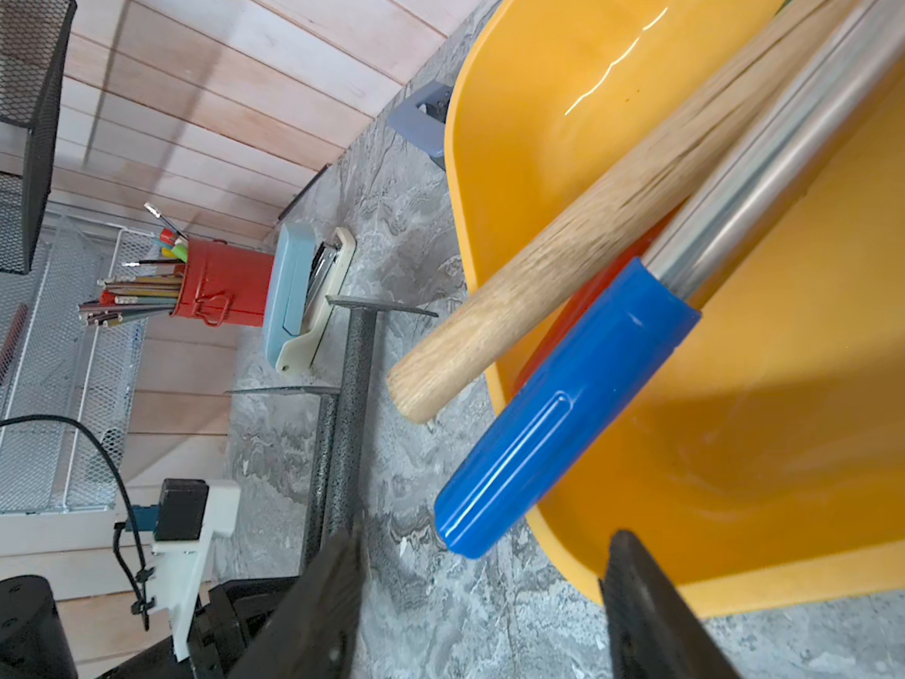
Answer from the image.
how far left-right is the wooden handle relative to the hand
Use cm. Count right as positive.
4.9

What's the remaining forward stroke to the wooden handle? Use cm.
9.0

